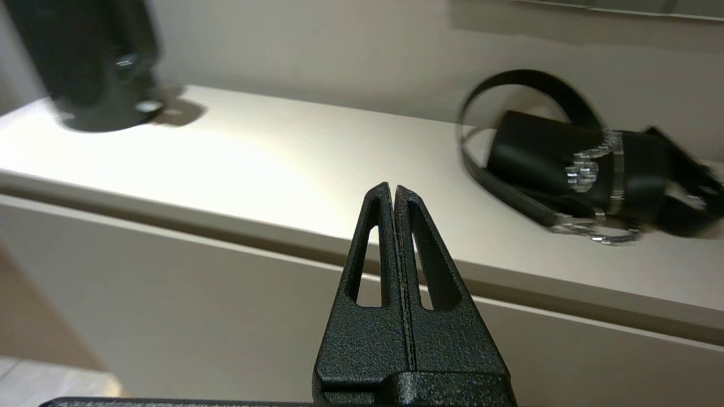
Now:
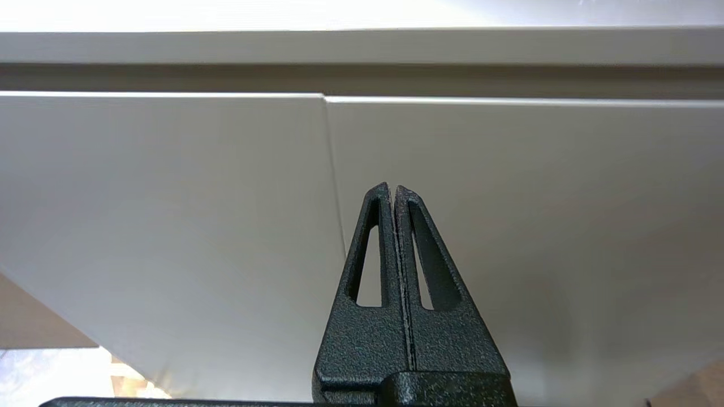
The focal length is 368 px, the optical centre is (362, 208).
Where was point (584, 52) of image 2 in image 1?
[547, 289]
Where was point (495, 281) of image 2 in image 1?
out of view
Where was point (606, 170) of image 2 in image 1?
[564, 358]
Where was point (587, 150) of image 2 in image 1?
[550, 343]
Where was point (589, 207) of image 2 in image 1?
[552, 377]
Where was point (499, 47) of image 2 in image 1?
[488, 276]
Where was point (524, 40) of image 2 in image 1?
[505, 276]
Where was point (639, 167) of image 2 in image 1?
[589, 360]
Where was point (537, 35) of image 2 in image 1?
[514, 275]
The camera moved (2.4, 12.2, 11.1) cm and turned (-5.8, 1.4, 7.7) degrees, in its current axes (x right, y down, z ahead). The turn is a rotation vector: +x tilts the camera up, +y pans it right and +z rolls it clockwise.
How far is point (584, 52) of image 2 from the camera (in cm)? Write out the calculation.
In image 1: (547, 289)
Lens distortion: small
Without the rotation = (547, 289) rotated by (5.8, -1.4, -7.7) degrees = (540, 226)
Disparity in y = 226 - 52 = 174 px
Pixels from centre = 226 - 208 = 18 px
Depth = (focal length * move down - pixels from centre * move ahead) / disparity = (368 * 12.2 - 18 * 11.1) / 174 = (4489.6 - 199.8) / 174 = 4289.8 / 174 = 24.7 cm
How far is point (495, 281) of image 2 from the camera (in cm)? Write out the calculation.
In image 1: out of view, so can't triangulate
Depth by eye ≈ 42.7 cm
